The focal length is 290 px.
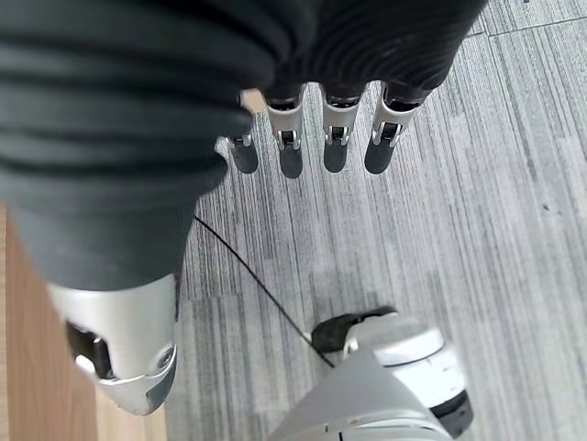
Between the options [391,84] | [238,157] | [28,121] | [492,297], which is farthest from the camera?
[492,297]

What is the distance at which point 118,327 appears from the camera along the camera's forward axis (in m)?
0.069

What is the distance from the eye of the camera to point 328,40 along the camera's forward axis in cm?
7.2

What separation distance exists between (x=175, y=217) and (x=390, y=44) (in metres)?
0.069

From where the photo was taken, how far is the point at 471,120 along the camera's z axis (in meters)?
0.606

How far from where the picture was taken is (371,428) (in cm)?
15.0

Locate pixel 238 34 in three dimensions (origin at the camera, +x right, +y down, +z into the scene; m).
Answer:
(-0.007, -0.037, 0.053)

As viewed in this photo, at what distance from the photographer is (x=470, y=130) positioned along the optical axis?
0.604 meters

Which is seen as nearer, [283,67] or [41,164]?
[41,164]

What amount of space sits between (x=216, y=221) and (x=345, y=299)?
33.2 cm

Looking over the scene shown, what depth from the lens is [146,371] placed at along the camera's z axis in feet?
0.270

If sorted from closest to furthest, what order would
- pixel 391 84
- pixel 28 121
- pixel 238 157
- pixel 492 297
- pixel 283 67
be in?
pixel 28 121, pixel 283 67, pixel 391 84, pixel 238 157, pixel 492 297

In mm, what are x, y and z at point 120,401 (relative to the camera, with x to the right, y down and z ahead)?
(-51, 54, 94)

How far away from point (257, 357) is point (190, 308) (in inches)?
7.23

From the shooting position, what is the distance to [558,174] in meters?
0.570

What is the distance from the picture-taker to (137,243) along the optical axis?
0.198 feet

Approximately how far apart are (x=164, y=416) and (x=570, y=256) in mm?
878

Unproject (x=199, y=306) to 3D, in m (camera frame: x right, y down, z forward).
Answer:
(-0.176, 0.161, 0.646)

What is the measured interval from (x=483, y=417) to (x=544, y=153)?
529 mm

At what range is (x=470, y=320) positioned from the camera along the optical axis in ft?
1.851

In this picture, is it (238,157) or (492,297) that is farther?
(492,297)

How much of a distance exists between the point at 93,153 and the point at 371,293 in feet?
1.998

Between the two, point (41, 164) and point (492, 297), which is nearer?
point (41, 164)
